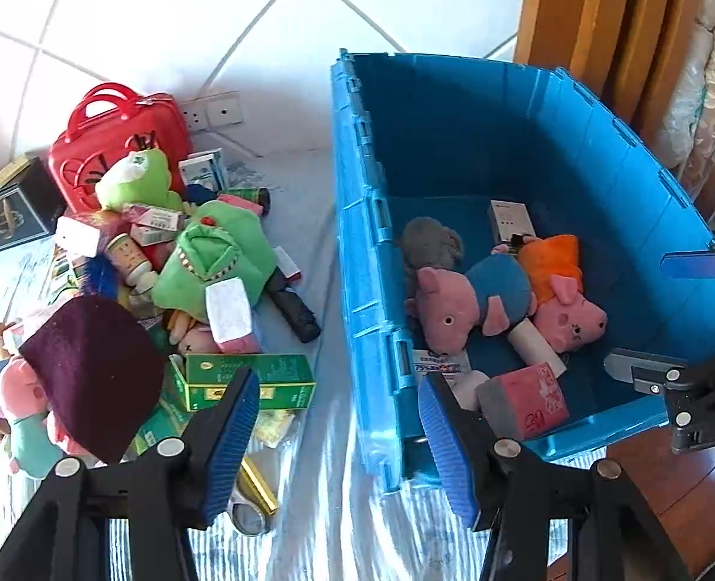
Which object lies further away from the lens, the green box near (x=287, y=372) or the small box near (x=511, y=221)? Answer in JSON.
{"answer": "small box"}

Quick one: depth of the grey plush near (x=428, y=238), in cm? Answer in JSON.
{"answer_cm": 52.7}

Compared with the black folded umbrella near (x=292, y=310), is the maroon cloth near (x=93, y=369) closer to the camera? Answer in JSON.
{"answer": true}

